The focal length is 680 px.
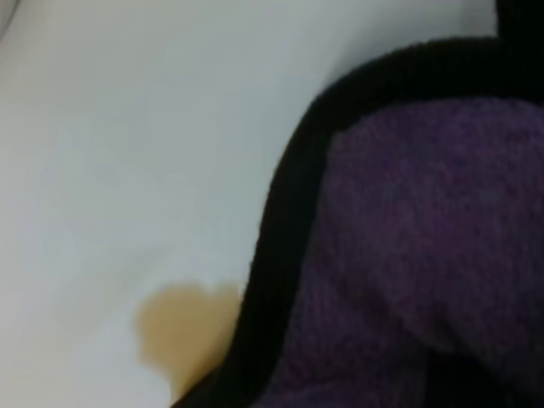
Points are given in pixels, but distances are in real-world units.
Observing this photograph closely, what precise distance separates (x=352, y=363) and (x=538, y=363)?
0.030 m

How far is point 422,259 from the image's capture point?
0.114 m

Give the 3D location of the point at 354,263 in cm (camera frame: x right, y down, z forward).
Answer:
(1.4, 1.0, 11.9)

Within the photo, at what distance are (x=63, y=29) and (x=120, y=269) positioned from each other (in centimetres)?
5.3

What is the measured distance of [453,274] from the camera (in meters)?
0.113

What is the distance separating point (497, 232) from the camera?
112 mm

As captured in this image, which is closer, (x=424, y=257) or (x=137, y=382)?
(x=424, y=257)

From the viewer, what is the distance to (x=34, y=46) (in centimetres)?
14.7

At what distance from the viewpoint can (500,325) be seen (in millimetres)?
112

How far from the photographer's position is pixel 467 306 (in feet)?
0.369

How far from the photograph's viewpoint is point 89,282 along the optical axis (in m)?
0.149

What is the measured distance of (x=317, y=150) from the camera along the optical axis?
4.91 inches

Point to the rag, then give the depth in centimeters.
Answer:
(442, 256), 11.3 centimeters

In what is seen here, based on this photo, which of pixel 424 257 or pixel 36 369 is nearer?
pixel 424 257

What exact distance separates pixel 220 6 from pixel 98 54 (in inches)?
1.11

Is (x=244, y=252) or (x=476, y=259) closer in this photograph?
(x=476, y=259)

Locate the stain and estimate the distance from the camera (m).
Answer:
(183, 325), 0.147 m

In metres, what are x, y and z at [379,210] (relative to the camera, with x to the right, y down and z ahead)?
(0.018, 0.001, 0.118)

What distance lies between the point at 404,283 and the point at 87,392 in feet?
0.255
